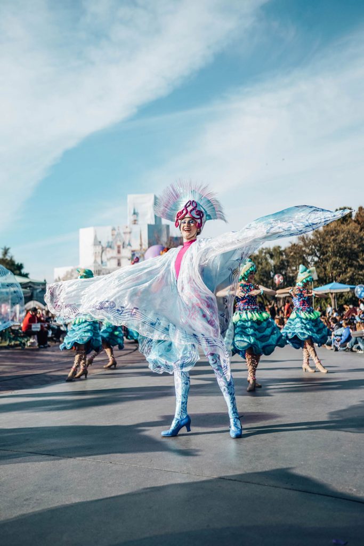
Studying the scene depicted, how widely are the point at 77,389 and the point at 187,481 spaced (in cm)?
482

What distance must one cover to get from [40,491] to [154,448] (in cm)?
115

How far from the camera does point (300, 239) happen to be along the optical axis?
114 ft

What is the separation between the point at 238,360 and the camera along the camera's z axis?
493 inches

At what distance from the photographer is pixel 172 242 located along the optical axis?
46.1m

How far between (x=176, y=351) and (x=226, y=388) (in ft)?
1.92

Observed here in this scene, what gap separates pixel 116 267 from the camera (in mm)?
79188

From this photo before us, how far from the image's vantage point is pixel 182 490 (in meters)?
3.02

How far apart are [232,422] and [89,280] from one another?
2030 mm

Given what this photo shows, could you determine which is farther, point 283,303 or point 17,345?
point 283,303

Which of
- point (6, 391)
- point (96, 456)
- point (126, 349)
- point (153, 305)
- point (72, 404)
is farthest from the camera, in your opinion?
point (126, 349)

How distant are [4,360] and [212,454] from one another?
1106 cm

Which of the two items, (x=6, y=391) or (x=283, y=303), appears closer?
(x=6, y=391)

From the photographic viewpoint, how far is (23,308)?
6121 mm

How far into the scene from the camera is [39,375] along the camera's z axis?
994 cm

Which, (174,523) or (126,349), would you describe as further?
(126,349)

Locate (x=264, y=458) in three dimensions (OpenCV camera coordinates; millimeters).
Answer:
(614, 1380, 3652)

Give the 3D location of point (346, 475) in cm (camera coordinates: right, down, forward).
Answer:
(108, 133, 322)

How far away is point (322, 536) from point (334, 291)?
757 inches

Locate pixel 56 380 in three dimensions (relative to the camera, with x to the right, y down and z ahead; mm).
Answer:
(-2279, 1964, 8945)

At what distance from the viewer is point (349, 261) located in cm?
3338

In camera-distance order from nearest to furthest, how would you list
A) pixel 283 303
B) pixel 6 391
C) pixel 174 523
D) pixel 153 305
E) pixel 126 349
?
pixel 174 523 → pixel 153 305 → pixel 6 391 → pixel 126 349 → pixel 283 303

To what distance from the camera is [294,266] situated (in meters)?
36.7
